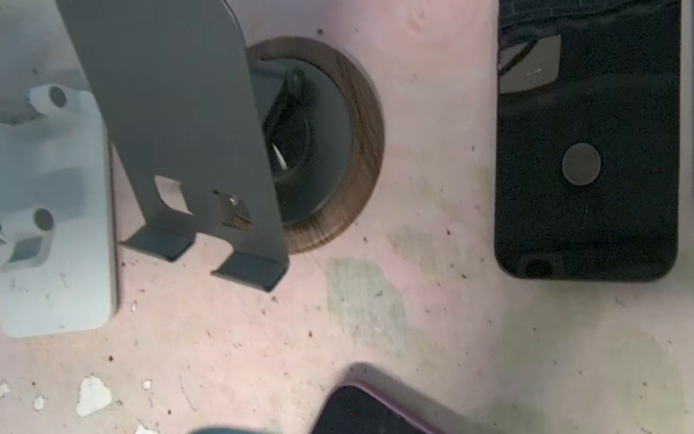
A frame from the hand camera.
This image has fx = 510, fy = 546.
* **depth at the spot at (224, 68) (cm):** 17
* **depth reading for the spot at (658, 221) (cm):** 19
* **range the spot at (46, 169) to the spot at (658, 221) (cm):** 29
